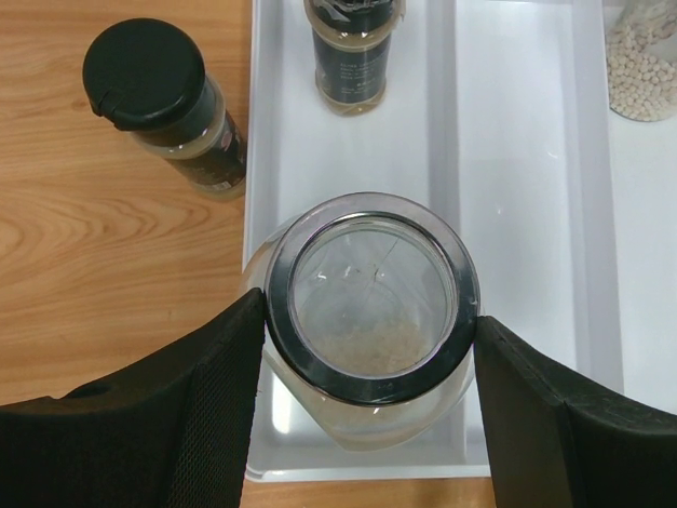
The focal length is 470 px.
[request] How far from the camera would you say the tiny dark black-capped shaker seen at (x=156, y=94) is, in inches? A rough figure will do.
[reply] Somewhere near 6 inches.
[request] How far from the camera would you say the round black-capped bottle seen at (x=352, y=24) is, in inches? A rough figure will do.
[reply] Somewhere near 7 inches.
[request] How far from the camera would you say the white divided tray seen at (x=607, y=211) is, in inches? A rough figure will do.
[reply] Somewhere near 10 inches.
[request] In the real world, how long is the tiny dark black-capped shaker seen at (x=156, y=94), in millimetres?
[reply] 78 millimetres, roughly.
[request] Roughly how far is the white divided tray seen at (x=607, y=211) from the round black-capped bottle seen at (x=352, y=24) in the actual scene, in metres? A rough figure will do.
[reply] Somewhere around 0.17 metres.
